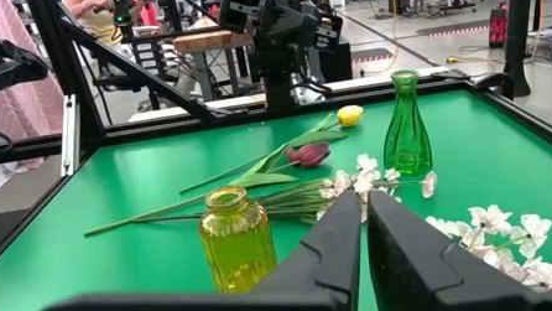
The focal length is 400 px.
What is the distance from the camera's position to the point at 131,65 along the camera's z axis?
739 millimetres

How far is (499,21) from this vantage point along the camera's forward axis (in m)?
3.782

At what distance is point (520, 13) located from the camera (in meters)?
2.646

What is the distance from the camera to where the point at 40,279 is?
1.495 ft

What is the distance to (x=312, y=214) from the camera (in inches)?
17.76

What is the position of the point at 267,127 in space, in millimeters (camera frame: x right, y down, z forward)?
(-12, -53, 749)

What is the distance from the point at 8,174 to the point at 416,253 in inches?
138.97

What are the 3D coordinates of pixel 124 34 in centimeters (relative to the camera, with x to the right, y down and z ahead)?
(-75.6, -61.4, 208.8)

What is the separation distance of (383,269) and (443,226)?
1.135ft

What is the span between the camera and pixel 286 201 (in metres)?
0.465

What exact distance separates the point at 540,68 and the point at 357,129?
340.0 centimetres

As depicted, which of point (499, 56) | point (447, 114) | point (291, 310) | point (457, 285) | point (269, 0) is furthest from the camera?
point (499, 56)

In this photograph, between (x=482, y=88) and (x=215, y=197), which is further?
(x=482, y=88)

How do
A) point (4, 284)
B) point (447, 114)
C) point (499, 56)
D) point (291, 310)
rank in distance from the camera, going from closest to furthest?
point (291, 310), point (4, 284), point (447, 114), point (499, 56)

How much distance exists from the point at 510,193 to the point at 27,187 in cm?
294.8

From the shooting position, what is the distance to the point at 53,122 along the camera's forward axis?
11.018 feet

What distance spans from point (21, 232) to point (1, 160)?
1.061ft

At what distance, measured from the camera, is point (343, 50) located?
2.609 metres

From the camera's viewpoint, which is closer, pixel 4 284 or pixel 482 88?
pixel 4 284

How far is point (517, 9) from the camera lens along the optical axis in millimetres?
2646

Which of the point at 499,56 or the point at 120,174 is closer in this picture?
the point at 120,174

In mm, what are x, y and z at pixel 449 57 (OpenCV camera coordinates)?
(1680, -943, 3671)
